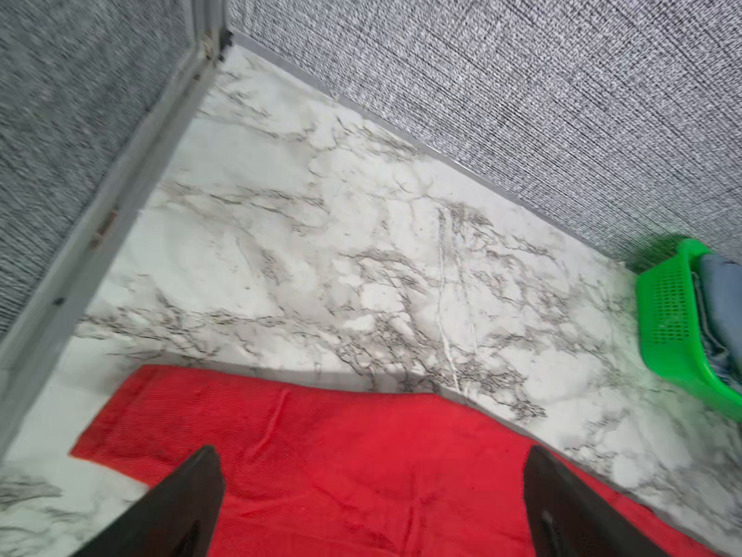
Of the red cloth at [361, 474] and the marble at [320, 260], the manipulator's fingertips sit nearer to the red cloth.
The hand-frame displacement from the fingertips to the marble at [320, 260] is 5.2 cm to the left, 5.3 cm down and 27.4 cm forward.
